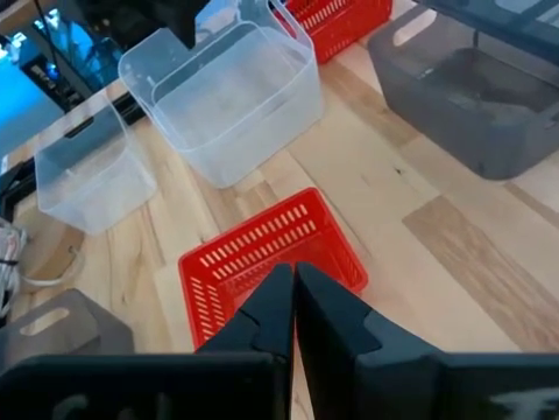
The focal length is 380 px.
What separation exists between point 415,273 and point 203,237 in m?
0.240

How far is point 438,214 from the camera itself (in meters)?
0.365

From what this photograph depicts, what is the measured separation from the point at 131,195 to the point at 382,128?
338mm

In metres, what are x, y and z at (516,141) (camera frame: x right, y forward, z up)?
(0.190, 0.314, 0.055)

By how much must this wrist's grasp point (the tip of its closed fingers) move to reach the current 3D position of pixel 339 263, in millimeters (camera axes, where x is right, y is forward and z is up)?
(53, 251, -30)

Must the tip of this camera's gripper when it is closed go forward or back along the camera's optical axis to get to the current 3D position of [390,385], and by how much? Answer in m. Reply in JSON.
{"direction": "back", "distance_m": 0.064}

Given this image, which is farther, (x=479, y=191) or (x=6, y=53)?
(x=6, y=53)

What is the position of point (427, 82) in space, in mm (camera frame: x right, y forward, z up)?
(175, 459, 151)

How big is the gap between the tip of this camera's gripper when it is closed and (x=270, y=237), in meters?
0.273

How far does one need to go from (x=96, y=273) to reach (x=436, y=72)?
0.496 meters

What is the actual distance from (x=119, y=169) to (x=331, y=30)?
34.3 cm

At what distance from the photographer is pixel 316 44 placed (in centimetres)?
52.9

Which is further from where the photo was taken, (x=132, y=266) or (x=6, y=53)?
(x=6, y=53)

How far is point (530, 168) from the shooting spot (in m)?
0.358

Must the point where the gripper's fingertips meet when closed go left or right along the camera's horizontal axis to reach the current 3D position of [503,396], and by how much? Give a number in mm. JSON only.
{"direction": "right", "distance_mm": 19}

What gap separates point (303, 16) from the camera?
1.944ft

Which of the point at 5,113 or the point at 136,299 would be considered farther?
the point at 5,113

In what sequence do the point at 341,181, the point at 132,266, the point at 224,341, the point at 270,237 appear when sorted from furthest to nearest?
the point at 132,266 > the point at 341,181 > the point at 270,237 > the point at 224,341

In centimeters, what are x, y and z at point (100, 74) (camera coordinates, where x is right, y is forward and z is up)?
(-113.9, 233.2, 86.4)

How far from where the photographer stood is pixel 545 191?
342 mm

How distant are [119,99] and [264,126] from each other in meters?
0.375

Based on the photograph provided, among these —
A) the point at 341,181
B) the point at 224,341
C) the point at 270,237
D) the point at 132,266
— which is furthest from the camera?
the point at 132,266

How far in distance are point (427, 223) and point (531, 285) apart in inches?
3.70

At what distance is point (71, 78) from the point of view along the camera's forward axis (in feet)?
5.695

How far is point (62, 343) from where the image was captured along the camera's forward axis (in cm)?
40.4

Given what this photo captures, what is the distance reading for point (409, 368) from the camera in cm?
4.2

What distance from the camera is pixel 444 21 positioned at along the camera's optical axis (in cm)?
44.1
